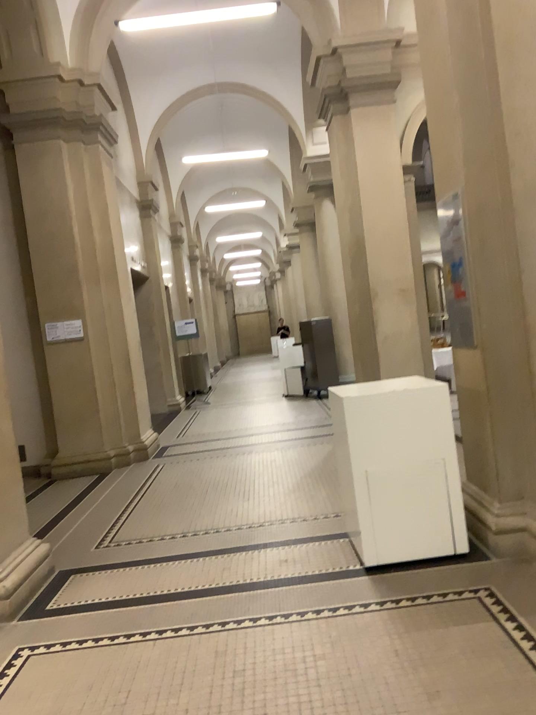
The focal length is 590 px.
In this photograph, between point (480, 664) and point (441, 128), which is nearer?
point (480, 664)

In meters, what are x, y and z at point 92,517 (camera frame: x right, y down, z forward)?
(-1.46, 1.33, 4.91)

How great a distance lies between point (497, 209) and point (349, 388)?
1.28 m

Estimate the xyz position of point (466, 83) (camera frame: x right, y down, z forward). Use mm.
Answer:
(1090, -1502, 3287)

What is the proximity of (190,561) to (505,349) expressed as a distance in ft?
7.61

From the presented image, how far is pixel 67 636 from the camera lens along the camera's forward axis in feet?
9.80

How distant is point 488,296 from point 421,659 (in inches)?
75.9

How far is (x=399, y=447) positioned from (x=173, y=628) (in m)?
1.53

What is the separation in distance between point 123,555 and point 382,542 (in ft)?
5.88

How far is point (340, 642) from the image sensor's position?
264 cm

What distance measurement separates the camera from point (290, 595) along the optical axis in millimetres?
3160

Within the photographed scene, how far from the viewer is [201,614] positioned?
10.0ft

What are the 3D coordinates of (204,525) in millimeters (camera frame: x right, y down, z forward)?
(-488, 1267, 4441)

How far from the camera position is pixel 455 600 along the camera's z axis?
113 inches

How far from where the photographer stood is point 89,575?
12.3 ft

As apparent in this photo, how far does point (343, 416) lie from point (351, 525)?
855 millimetres

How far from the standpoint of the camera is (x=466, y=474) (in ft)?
12.1

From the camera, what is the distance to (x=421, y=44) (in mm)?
3727

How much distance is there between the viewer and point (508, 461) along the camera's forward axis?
334 cm
